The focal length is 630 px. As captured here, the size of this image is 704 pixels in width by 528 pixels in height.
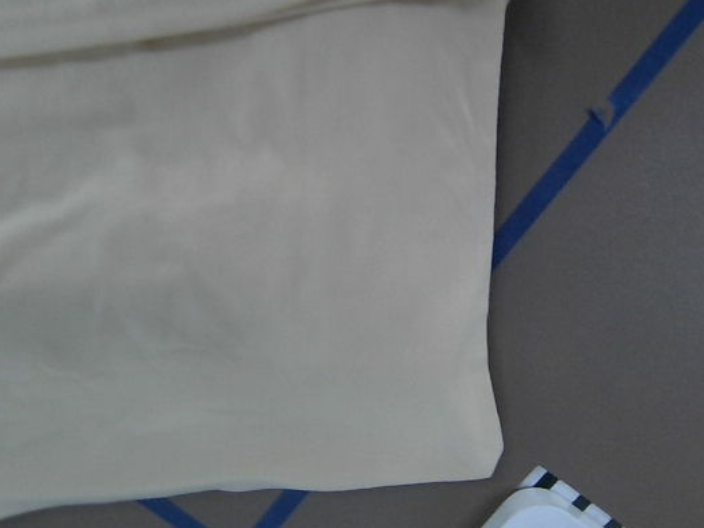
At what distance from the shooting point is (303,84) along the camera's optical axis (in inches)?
10.14

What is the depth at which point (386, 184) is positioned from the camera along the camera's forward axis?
0.857 feet

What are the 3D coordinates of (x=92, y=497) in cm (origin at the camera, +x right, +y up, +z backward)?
(-12.2, -11.0, -30.0)

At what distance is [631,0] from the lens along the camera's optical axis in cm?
25.0

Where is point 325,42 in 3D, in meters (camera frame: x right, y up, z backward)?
(-0.011, 0.091, -0.255)

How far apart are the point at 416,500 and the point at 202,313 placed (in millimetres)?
131

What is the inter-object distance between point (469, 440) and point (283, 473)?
8.7cm

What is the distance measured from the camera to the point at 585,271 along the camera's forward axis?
0.27 meters

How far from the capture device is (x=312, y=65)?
0.841ft

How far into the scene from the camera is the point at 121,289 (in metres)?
0.28

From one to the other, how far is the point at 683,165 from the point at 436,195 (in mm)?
104

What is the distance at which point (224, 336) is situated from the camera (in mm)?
275

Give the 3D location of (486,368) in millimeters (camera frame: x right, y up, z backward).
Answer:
(59, -46, -276)

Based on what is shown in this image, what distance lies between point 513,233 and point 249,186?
0.378 feet

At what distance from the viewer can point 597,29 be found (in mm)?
254

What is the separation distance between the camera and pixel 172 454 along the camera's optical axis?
0.29 m

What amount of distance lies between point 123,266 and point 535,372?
0.617ft

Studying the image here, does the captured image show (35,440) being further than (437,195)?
Yes

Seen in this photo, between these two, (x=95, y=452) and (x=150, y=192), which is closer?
(x=150, y=192)

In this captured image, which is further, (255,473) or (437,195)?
(255,473)

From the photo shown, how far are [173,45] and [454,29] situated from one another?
11.6 cm
